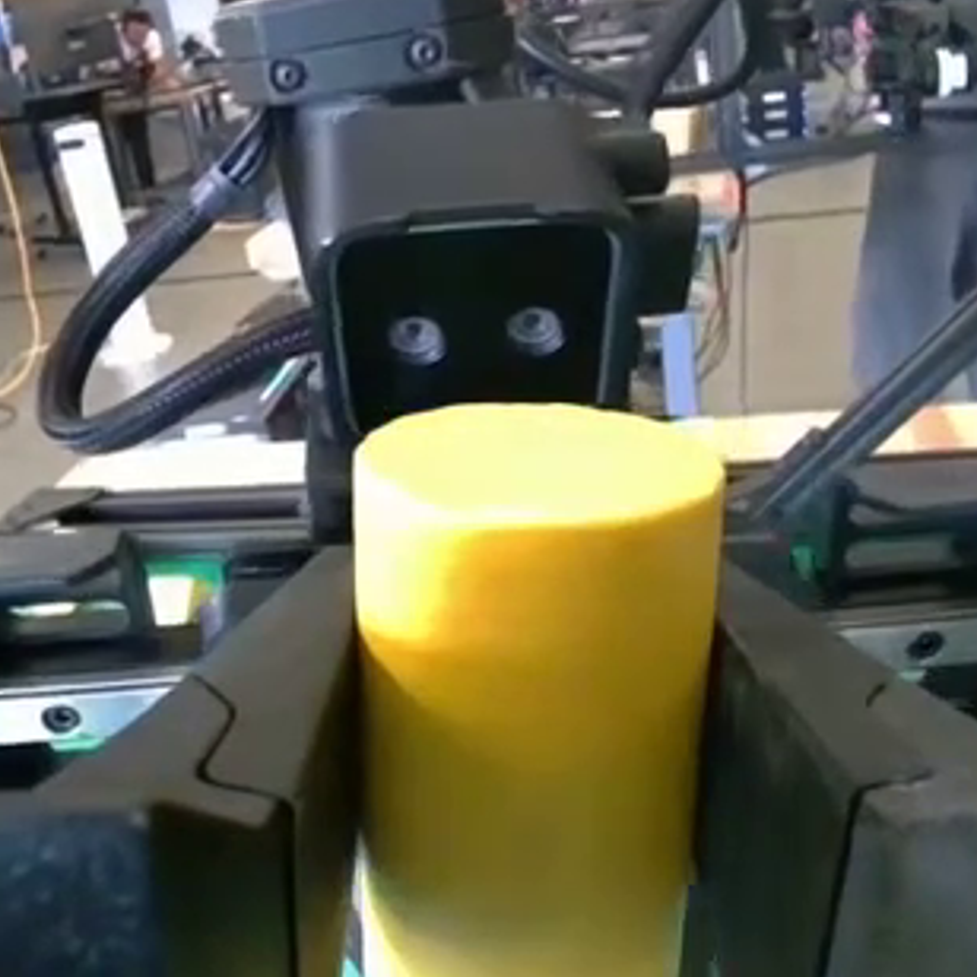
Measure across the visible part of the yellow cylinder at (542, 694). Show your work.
Physical size ≈ 2.8 cm
Edges: (363, 694), (705, 694)
Size in pixels = 705 − 363 = 342 px
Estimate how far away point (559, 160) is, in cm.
14.9
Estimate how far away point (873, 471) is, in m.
0.161
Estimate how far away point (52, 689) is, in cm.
15.7
